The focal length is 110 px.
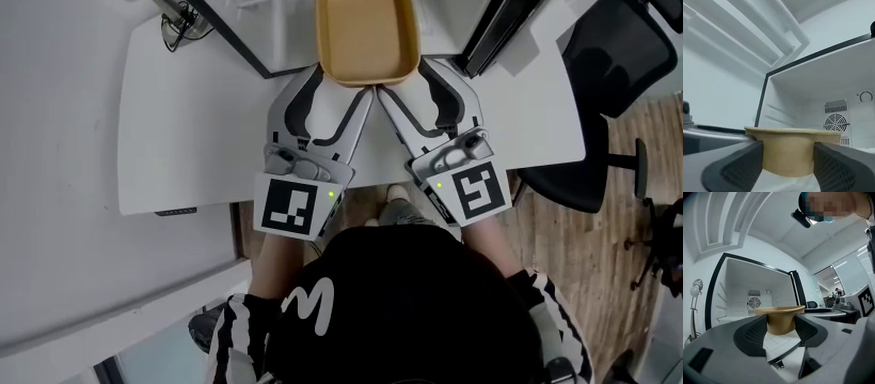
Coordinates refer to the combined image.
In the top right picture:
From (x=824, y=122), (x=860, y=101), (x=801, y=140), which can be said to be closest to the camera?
(x=801, y=140)

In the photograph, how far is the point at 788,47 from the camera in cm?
104.1

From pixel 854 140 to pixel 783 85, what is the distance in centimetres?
33.4

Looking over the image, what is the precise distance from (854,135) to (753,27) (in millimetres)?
1194

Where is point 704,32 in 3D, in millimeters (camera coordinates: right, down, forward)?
(-666, -547, 754)

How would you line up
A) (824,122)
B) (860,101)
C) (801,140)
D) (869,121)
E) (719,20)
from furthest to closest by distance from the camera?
(719,20)
(824,122)
(860,101)
(869,121)
(801,140)

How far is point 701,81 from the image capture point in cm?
70.8

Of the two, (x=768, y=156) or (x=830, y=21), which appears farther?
(x=830, y=21)

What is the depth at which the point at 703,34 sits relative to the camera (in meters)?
0.751

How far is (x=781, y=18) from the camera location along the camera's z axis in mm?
765

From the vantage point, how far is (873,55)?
206mm

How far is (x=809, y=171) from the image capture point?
10.7 cm

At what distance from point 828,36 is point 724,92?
101.3 centimetres

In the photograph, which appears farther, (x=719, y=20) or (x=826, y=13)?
(x=826, y=13)

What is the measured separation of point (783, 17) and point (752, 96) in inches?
29.88

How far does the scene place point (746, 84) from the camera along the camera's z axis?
3.256 feet

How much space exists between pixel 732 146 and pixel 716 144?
0.049 feet

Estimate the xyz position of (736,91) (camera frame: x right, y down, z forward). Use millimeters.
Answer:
(-372, -32, 902)

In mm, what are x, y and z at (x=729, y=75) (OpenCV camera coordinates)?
(-435, -171, 883)

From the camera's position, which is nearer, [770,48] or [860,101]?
[860,101]

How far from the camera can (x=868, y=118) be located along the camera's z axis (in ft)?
0.948

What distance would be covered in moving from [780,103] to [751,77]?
0.712 m

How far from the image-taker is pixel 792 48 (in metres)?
1.064
